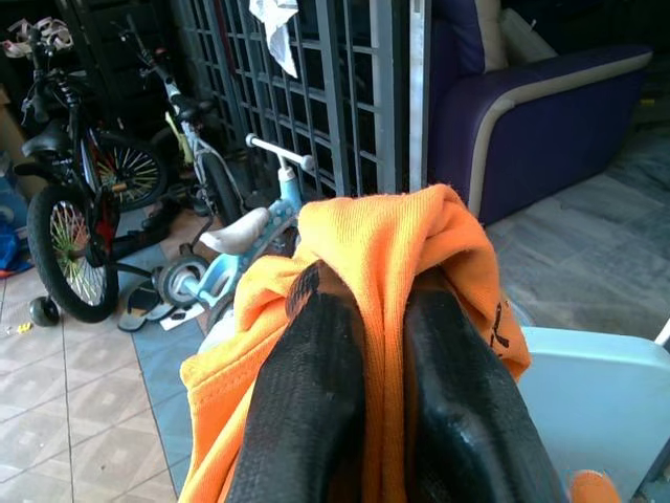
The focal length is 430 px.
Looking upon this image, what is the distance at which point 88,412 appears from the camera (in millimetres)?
1067

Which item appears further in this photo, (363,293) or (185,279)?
(185,279)

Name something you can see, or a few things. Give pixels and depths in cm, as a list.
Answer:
- orange cloth (386,272): 7.2 cm

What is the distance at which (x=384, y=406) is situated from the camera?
0.212 feet

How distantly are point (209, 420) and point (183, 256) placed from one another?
50.52 inches

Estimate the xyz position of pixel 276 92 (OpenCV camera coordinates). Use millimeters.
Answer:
(-204, -525, 1452)

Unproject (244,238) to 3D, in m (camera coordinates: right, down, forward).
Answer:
(-0.262, -0.021, 1.208)

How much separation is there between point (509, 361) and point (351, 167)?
3.817 feet

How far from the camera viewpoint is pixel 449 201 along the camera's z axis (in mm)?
86

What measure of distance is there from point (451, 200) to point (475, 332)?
3.2 centimetres

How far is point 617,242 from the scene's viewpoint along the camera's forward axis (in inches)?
52.50

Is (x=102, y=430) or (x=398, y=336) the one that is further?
(x=102, y=430)

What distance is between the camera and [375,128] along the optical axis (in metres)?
1.124

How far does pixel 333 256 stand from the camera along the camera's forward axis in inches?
3.06

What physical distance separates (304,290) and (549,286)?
1292 millimetres

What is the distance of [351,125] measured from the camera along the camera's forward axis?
117.3cm

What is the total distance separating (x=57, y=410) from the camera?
108.0cm
